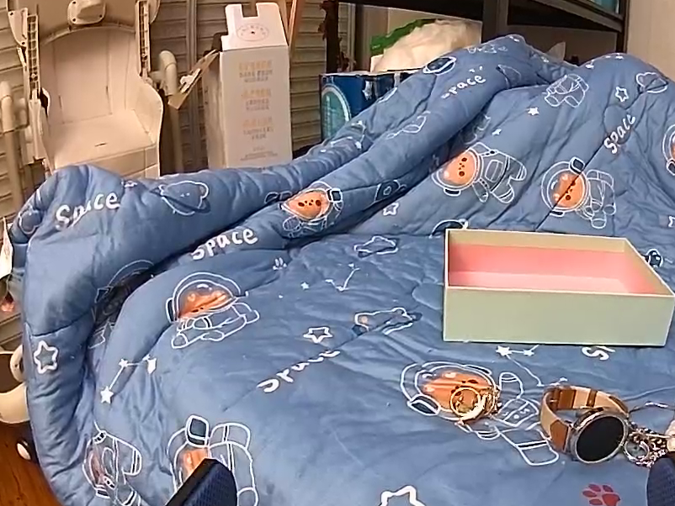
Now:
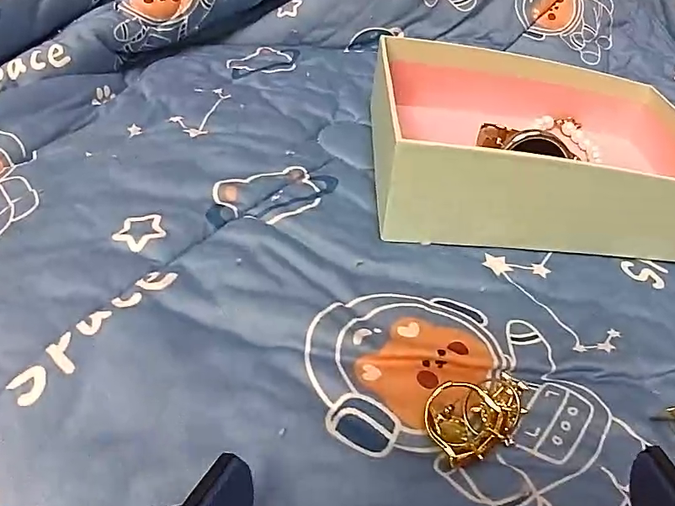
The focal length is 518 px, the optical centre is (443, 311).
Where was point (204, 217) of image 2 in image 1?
[350, 330]
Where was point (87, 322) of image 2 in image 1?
[297, 366]
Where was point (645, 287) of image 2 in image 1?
[594, 359]
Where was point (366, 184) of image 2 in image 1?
[438, 316]
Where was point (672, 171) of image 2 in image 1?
[637, 294]
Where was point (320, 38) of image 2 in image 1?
[412, 229]
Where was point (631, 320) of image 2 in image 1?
[578, 374]
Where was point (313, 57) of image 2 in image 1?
[408, 243]
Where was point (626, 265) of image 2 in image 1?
[585, 348]
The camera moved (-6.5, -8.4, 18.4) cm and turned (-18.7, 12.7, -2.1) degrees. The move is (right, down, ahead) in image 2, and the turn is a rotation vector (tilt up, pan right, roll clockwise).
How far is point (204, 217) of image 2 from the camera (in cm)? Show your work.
Match in image 1: (350, 330)
Lens distortion: too large to triangulate
Depth by eye ≈ 19.8 cm
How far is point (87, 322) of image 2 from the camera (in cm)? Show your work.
Match in image 1: (297, 366)
Lens distortion: too large to triangulate
Depth by eye ≈ 14.3 cm
